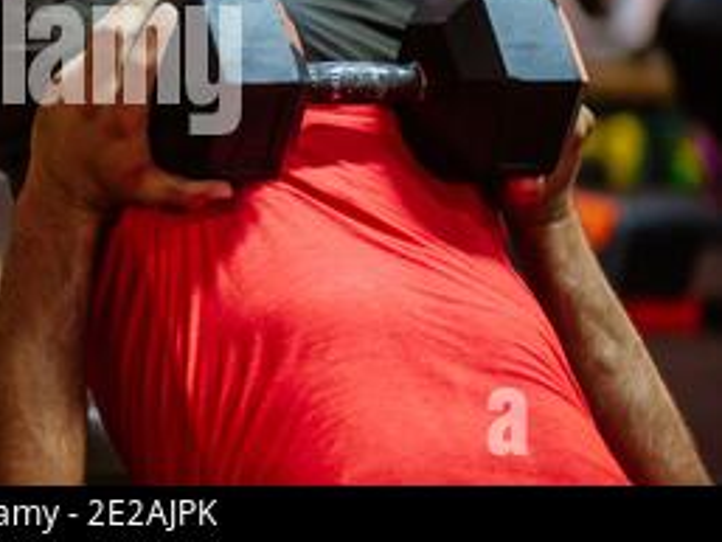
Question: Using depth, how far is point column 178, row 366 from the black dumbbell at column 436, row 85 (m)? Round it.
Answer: 0.3 m

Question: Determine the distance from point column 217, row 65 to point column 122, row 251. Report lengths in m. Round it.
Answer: 0.2 m

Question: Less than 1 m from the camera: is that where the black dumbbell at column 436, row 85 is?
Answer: No

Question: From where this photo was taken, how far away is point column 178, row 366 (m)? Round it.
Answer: 2.5 m

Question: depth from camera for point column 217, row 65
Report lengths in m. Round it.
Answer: 2.5 m

